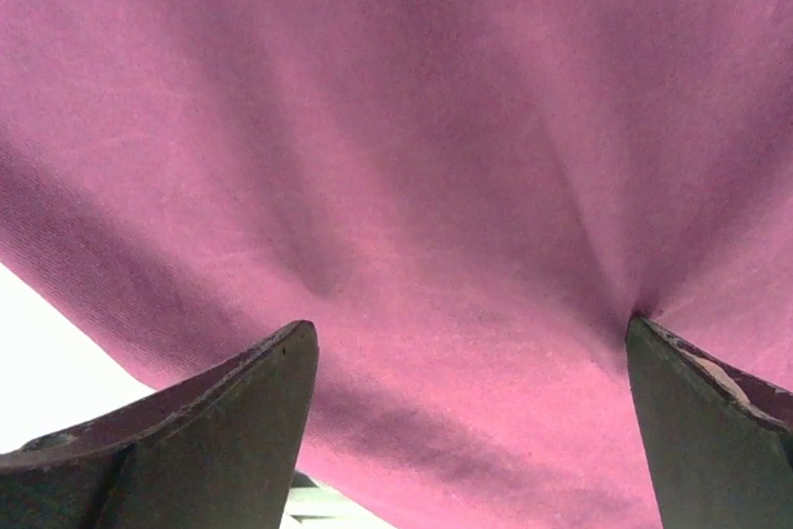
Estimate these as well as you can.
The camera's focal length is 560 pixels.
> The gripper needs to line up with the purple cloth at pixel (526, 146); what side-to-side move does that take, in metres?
0.012 metres to the right.
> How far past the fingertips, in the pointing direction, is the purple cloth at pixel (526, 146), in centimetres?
0.9 centimetres.
